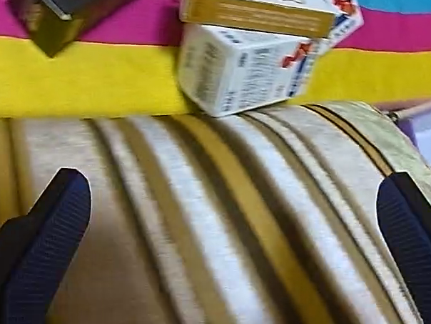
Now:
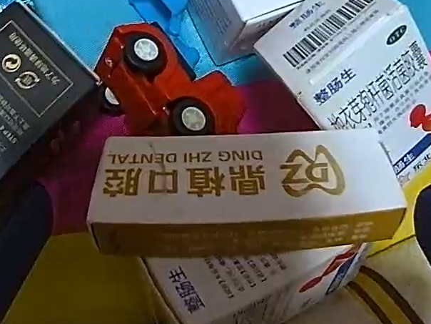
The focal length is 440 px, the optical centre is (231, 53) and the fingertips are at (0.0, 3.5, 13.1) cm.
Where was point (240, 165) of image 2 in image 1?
out of view
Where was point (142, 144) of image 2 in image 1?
out of view
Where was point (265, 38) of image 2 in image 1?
out of view
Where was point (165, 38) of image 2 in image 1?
out of view
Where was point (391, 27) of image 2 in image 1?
out of view
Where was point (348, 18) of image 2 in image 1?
out of view
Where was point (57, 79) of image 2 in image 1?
out of view
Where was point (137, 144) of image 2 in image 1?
out of view
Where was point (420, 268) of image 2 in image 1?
[345, 107]
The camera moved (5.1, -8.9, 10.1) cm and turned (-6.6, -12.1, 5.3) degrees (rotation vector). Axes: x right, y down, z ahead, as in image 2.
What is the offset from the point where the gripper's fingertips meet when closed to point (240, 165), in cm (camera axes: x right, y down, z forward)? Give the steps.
Match in image 1: out of view, so can't triangulate
Depth by eye: about 10.7 cm
Right of the camera = (x - centre x) * depth / focal length = (240 - 231) * 10.7 / 440 = 0.2 cm
Down from the camera = (y - centre y) * depth / focal length = (165 - 53) * 10.7 / 440 = 2.7 cm
From the fingertips = (right, down, depth) - fingertips = (0.2, 2.7, 10.7) - (0.0, 3.5, 13.1) = (0.2, -0.8, -2.4) cm
Between the fingers? maybe
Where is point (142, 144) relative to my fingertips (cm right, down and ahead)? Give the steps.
Match in image 1: out of view, so can't triangulate
Depth by eye: about 11.1 cm
Right of the camera = (x - centre x) * depth / focal length = (142 - 231) * 11.1 / 440 = -2.2 cm
Down from the camera = (y - centre y) * depth / focal length = (144 - 53) * 11.1 / 440 = 2.3 cm
From the fingertips = (right, down, depth) - fingertips = (-2.2, 2.3, 11.1) - (0.0, 3.5, 13.1) = (-2.2, -1.2, -2.0) cm
Between the fingers? maybe
